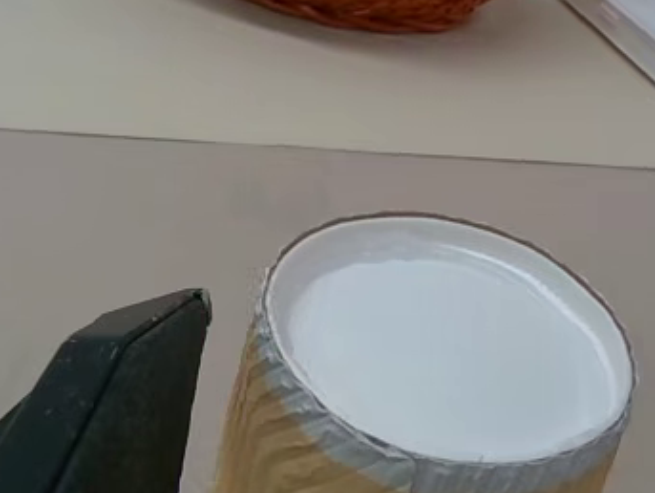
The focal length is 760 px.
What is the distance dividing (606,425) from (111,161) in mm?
237

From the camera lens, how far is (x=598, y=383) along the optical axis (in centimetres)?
10.2

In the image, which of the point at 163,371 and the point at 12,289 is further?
the point at 12,289

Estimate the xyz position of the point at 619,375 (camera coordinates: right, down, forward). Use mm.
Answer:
(42, 18, 104)

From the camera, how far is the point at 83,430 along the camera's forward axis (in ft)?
0.216

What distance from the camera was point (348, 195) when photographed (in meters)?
0.294

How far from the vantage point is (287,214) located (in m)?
0.276

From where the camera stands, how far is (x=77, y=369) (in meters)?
0.074

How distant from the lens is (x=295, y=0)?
17.56 inches

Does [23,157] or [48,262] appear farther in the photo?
[23,157]

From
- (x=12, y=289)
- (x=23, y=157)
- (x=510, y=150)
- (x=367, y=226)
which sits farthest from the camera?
(x=510, y=150)

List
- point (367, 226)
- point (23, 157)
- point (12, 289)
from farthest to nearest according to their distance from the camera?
point (23, 157) > point (12, 289) > point (367, 226)

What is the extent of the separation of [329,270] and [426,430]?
0.032 meters

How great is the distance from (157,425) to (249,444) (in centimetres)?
2.1

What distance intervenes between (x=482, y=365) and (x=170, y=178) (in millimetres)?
208

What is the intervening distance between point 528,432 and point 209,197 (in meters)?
0.203

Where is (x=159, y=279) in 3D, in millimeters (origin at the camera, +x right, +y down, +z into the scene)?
(-51, 10, 237)

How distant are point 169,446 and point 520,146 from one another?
290mm

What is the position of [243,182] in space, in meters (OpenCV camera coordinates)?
(-0.031, -0.024, 0.292)

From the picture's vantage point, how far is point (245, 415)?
0.106 metres

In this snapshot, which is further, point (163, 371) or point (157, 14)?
point (157, 14)

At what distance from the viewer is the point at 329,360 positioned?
97mm

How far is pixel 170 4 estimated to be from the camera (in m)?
0.443
